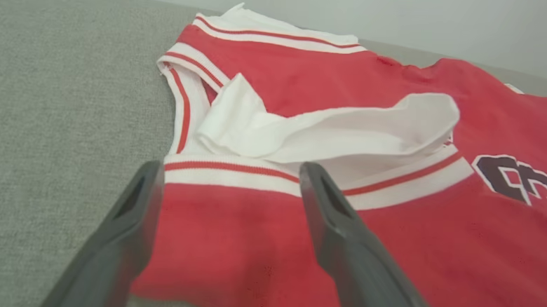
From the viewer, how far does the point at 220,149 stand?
0.153 meters

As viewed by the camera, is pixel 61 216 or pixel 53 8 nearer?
pixel 61 216

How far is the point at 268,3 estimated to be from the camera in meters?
0.524

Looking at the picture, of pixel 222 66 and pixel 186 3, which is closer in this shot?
pixel 222 66

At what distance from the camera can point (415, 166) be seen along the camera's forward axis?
0.576ft

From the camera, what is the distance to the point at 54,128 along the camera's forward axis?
15.2 centimetres

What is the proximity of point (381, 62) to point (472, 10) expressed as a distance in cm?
43.4

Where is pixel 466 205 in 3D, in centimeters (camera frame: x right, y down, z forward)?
(9.5, 2.5, 18.7)

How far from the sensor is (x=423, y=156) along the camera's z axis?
175mm

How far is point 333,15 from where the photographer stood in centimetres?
56.8

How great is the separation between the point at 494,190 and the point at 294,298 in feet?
0.502

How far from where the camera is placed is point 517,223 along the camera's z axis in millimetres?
197

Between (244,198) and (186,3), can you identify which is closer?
(244,198)

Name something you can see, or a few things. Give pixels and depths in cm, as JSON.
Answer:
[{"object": "jersey", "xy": [472, 106], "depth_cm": 29.6}]

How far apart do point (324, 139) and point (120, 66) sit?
0.135 meters

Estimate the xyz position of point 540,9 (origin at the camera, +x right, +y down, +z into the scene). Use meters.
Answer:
(0.476, -0.260, 0.662)

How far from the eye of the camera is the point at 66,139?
5.92 inches

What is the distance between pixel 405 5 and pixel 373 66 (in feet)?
1.183
